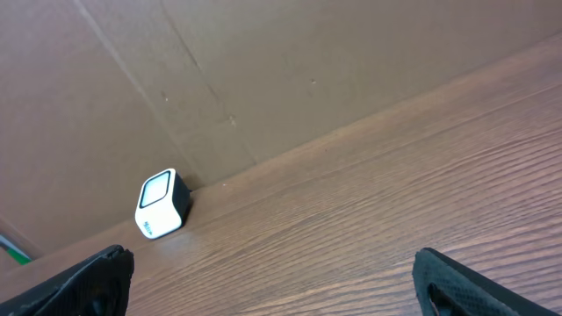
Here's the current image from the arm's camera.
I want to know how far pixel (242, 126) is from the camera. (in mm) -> Around 633 millimeters.
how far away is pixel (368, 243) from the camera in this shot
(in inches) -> Estimated at 12.7 inches.
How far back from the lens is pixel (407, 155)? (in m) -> That's 0.425 meters.
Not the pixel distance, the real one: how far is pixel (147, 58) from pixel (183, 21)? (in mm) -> About 108 millimeters.
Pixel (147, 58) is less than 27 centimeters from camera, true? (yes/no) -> No.
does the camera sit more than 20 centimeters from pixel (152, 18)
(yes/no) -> Yes.
